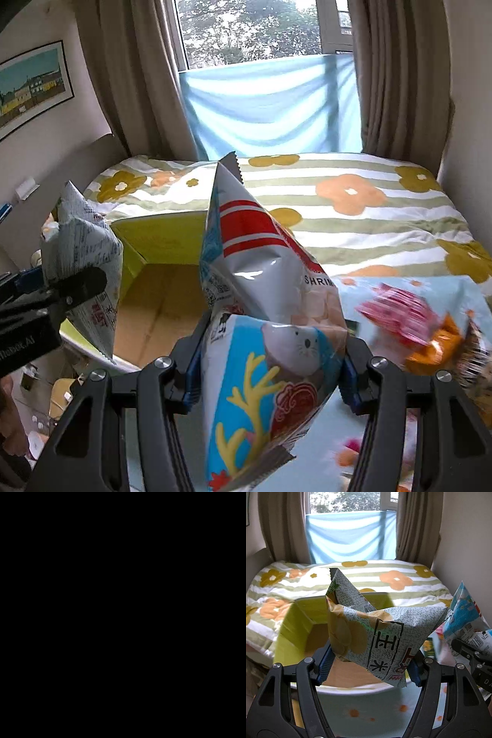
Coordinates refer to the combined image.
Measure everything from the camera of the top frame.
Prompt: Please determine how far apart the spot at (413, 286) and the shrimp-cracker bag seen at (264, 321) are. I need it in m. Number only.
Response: 0.391

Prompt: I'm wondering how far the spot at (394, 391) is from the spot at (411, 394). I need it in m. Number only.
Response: 0.012

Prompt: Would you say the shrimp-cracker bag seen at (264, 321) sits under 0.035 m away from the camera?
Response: no

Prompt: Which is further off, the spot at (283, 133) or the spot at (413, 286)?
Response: spot at (283, 133)

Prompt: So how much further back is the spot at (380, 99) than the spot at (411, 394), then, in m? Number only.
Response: 0.860

